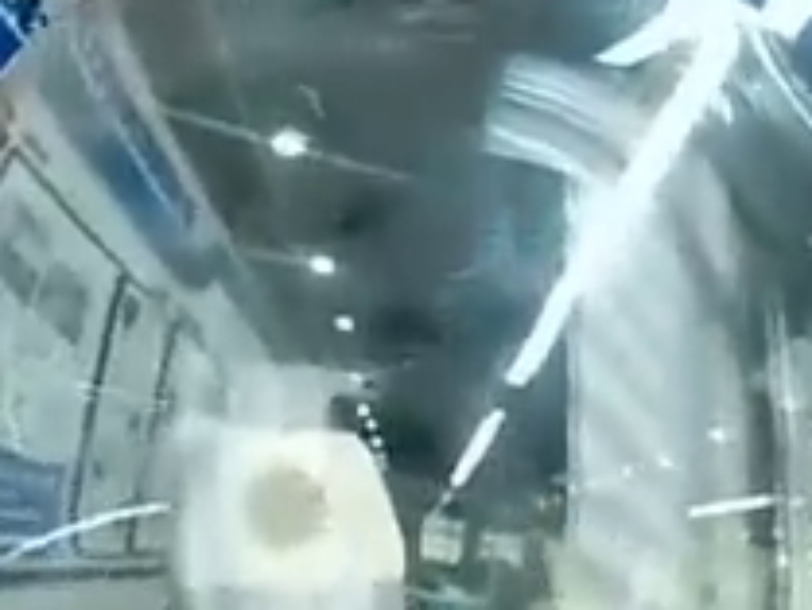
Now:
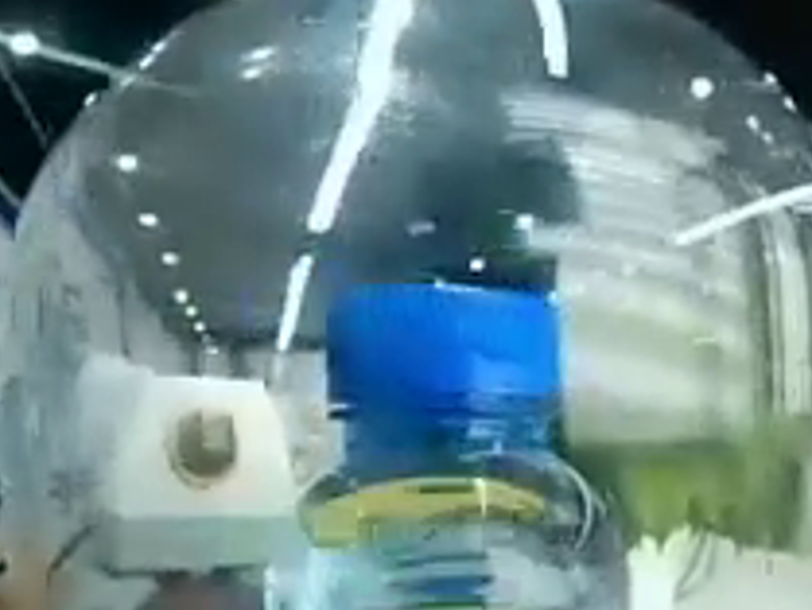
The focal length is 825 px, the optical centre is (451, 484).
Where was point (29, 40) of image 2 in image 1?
[283, 140]
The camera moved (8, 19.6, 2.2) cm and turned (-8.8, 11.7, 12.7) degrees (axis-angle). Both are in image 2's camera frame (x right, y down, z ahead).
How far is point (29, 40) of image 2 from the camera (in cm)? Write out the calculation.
In image 1: (283, 140)
Lens distortion: too large to triangulate
Depth by eye ≈ 296.0 cm
